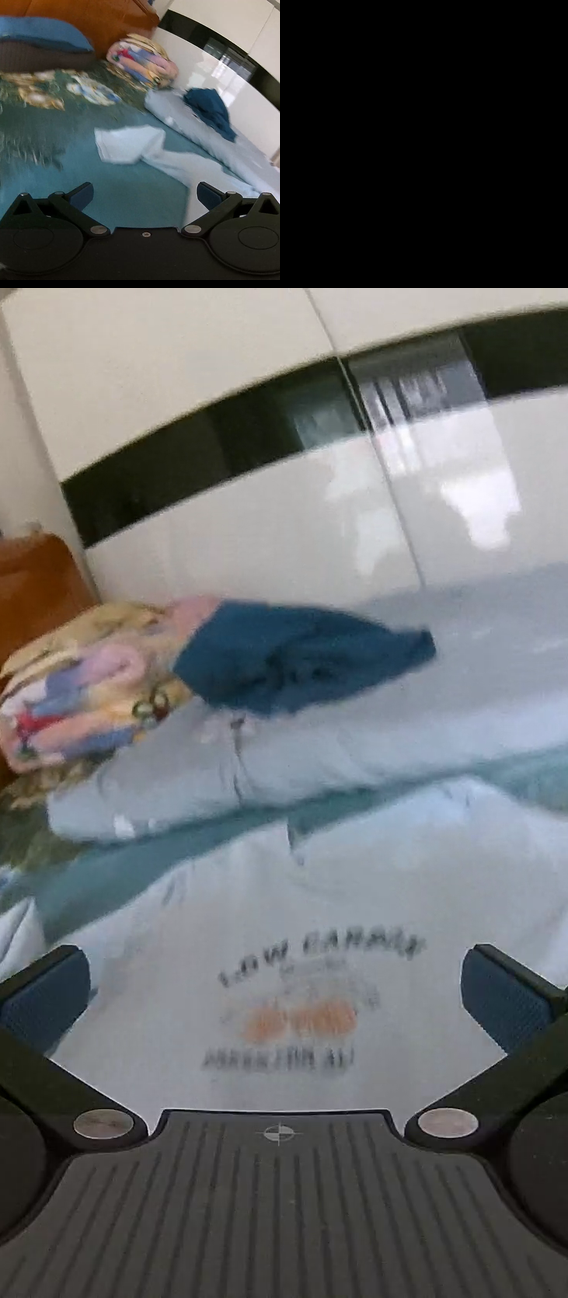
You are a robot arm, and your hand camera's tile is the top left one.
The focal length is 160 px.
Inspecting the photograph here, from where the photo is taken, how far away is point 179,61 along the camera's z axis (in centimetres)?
160.4

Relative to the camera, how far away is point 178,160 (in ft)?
1.180

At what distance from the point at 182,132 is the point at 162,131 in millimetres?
196

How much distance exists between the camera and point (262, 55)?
1.224m

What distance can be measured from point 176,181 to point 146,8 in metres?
1.340

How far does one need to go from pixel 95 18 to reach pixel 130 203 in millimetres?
878

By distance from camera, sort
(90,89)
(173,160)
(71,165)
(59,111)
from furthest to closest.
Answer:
(90,89), (173,160), (59,111), (71,165)

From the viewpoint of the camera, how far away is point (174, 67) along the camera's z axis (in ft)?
4.079

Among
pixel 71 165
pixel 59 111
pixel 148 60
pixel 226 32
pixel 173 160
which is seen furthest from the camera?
pixel 226 32

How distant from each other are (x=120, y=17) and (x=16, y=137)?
39.41 inches

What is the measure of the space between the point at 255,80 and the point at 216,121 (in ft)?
4.217

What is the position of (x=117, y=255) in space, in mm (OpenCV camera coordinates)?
(-8, 40, 45)

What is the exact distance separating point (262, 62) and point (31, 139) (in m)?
2.047

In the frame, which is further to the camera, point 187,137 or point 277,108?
point 277,108

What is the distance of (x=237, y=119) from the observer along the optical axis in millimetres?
1579

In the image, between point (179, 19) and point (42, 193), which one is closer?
point (42, 193)

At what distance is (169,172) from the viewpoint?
31.3 centimetres

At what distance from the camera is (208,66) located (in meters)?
1.513

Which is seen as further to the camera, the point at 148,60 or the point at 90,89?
the point at 148,60

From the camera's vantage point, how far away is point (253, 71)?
1.337 meters

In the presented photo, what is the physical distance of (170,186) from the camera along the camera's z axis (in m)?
0.285

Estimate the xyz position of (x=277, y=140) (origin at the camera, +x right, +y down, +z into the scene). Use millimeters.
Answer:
(1676, -6, 1434)

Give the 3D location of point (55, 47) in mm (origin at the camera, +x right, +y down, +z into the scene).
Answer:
(-270, -293, 396)
